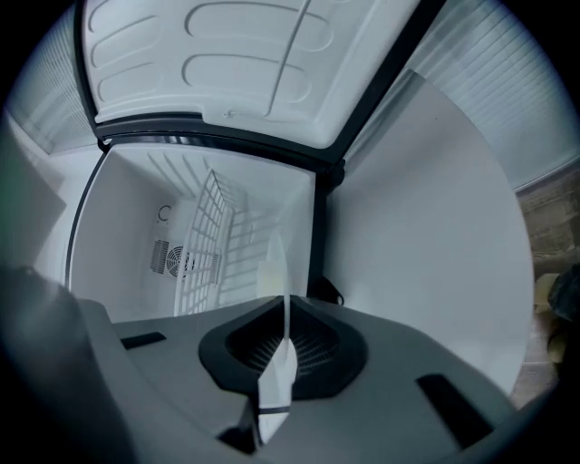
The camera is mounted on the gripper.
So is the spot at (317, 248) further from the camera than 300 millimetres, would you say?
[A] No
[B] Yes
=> [A]
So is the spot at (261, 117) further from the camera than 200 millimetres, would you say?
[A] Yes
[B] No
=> [B]
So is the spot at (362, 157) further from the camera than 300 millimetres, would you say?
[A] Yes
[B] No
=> [B]
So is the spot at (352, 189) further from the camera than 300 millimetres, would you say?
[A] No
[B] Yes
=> [A]
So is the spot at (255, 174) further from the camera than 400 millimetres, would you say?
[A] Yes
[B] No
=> [B]
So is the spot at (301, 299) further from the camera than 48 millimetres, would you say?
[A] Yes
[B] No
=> [A]
